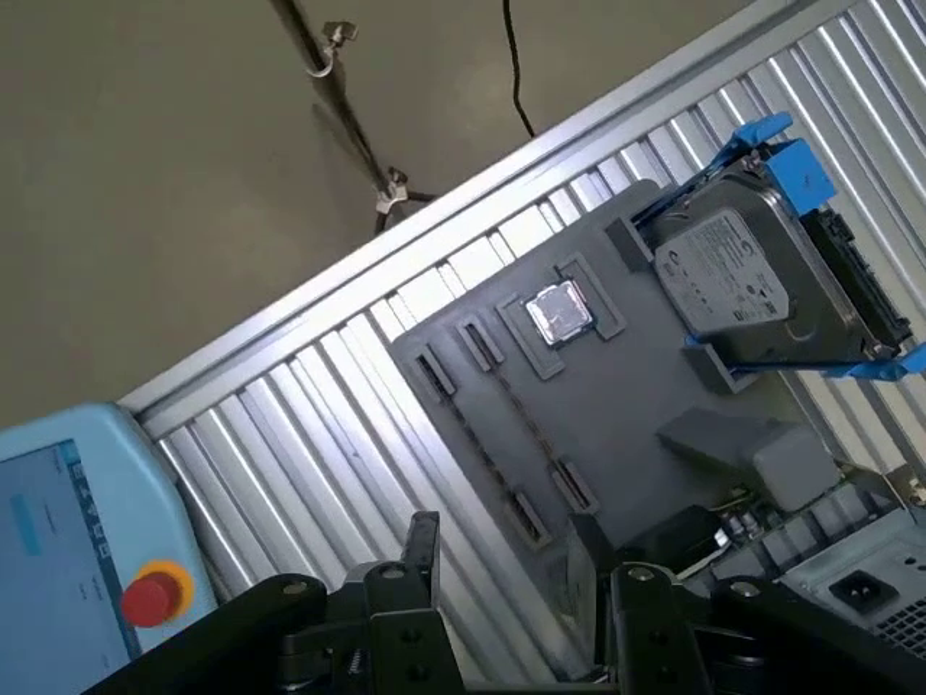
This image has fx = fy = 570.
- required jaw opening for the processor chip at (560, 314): 3.4 centimetres.
